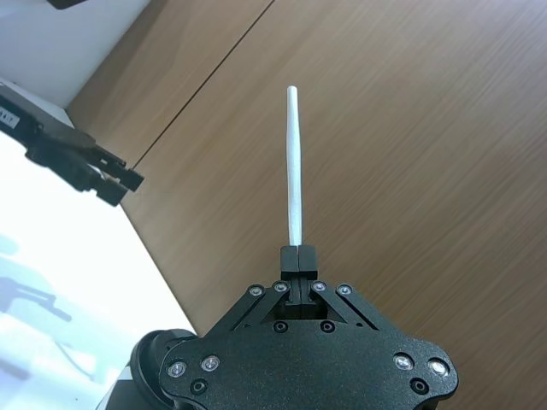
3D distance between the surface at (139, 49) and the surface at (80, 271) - 65.0 centimetres
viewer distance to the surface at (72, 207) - 58.1 centimetres
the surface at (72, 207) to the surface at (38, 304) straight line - 24.6 centimetres
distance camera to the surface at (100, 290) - 46.7 centimetres
